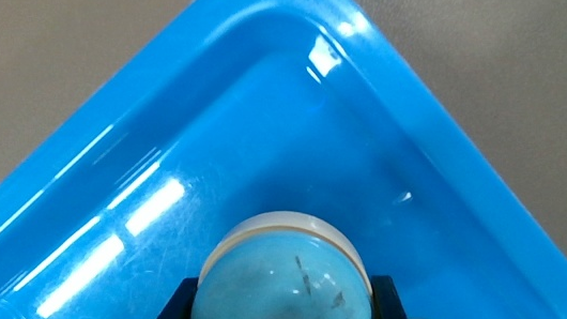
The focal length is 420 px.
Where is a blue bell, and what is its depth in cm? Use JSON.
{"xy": [280, 306], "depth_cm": 12.1}
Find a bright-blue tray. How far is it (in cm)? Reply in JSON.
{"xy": [322, 2], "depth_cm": 12.9}
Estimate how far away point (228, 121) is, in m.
0.163
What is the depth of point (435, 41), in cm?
16.0
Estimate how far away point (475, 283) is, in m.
0.168
